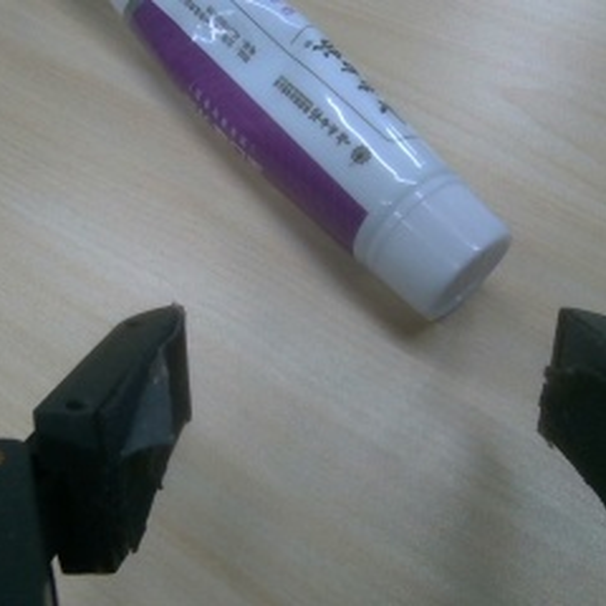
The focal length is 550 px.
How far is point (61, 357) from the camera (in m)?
0.132
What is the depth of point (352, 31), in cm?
18.7
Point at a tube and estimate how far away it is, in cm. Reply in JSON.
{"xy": [271, 82], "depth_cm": 13.7}
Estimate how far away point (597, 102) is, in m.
0.172
